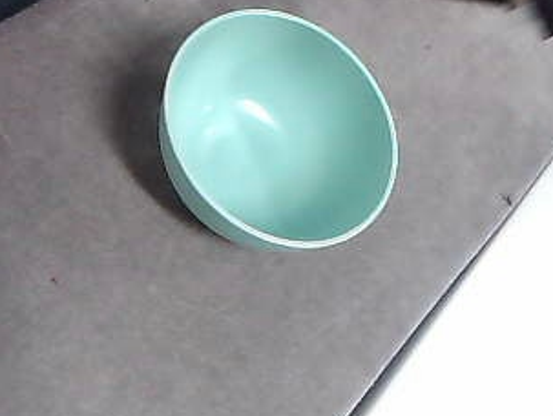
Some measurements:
<question>Report the point-to-point distance between point (373, 415) and point (435, 374). Report lengths in cm. Answer in JSON.</question>
<answer>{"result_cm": 4.6}</answer>
<question>how far apart point (353, 340) and the bowl at pixel (278, 126)
Report lengths in cm. Answer in JSON.</question>
<answer>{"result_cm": 12.1}</answer>
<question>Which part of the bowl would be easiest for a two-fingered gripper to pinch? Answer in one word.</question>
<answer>Rim</answer>
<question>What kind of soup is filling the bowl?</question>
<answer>None, the bowl is empty.</answer>
<question>Order point (373, 415) and point (406, 145) by distance to the camera: which is closest? Answer in JSON.</question>
<answer>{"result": "point (373, 415)"}</answer>
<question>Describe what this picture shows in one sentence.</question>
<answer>An empty mint-green bowl sits on a grey-brown surface, with a bright white area beyond the surface's edge at the lower right.</answer>
